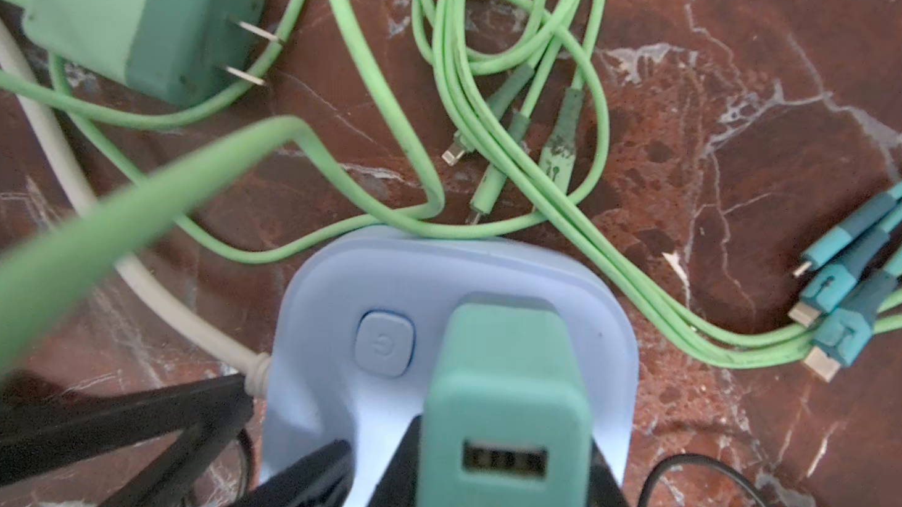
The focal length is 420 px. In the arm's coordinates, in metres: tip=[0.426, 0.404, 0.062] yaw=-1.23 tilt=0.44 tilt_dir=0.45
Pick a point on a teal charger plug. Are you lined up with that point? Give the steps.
Teal charger plug: at (508, 416)
Going straight down, the gripper lands at: (485, 434)
Offset right in the image ~ 0.005 m
Offset up in the image ~ 0.020 m
Image right, in the arm's axes = (cos(yaw), sin(yaw)) = (cos(-1.23), sin(-1.23)) = (0.334, -0.942)
Image up, in the arm's axes = (-sin(yaw), cos(yaw)) = (0.942, 0.334)
Move = offset right * image right + offset up * image up = 0.005 * (0.334, -0.942) + 0.020 * (0.942, 0.334) = (0.021, 0.002) m
Goal = tip + move = (0.426, 0.404) + (0.021, 0.002) = (0.447, 0.406) m
Distance to move = sqrt(0.021**2 + 0.002**2) = 0.021 m
Lined up (within 0.02 m)? 0.021 >= 0.02, so no
